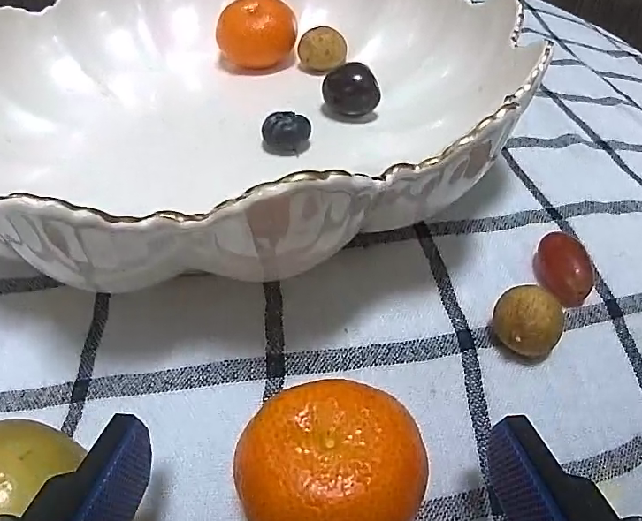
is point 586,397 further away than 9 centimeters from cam Yes.
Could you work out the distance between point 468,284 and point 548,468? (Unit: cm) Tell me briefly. I get 10.1 centimeters.
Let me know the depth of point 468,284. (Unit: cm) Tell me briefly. Point 468,284 sits about 18.7 centimeters away.
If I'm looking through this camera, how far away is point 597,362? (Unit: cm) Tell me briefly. Close to 16.0 centimeters.
